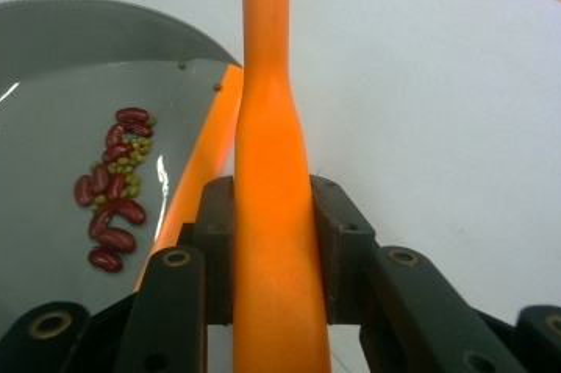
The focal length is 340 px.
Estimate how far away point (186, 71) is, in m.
0.209
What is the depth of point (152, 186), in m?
0.171
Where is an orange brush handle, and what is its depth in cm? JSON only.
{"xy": [278, 319], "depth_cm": 7.5}
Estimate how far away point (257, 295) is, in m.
0.078
